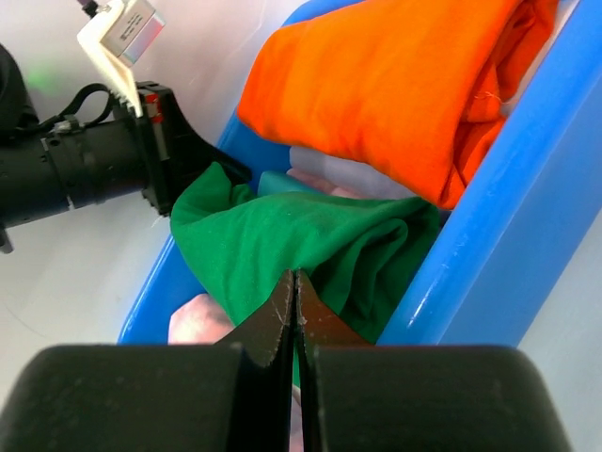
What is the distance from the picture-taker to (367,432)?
0.029 m

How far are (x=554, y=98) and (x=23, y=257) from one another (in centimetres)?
40.2

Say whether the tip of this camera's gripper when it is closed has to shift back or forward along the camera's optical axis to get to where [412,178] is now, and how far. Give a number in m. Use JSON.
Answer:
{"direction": "forward", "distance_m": 0.022}

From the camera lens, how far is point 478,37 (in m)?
0.150

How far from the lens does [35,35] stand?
0.290 m

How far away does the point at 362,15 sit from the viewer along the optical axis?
0.221 meters

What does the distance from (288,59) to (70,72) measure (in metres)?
0.186

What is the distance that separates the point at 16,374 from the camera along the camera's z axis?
35.9cm

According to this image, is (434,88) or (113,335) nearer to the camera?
(434,88)

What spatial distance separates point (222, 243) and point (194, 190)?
0.329ft

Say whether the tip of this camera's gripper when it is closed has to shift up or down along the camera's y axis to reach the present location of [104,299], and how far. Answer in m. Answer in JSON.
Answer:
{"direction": "down", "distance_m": 0.054}

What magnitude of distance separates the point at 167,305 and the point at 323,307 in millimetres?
322

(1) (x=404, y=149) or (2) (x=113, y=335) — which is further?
(2) (x=113, y=335)

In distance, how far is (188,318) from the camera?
0.359m

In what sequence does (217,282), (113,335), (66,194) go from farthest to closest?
1. (113,335)
2. (66,194)
3. (217,282)

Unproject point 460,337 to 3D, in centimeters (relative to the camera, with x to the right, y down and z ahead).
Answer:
(5.8, 4.0, 13.1)

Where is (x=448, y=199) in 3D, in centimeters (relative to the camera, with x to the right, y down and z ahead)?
(6.4, -1.2, 15.8)

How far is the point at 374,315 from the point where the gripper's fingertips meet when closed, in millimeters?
57

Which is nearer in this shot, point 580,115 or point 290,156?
point 580,115

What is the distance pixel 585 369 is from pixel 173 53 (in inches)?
14.94

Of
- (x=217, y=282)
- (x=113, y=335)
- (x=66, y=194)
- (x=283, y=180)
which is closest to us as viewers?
(x=217, y=282)

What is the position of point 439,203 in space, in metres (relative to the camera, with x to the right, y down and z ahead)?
(0.062, -0.010, 0.161)

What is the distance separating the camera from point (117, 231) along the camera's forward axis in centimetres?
36.1

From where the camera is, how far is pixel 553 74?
115 millimetres

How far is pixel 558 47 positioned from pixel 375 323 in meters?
0.132

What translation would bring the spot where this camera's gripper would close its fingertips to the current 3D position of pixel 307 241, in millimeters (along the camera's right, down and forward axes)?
(5, -14, 15)

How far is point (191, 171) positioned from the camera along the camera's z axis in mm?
308
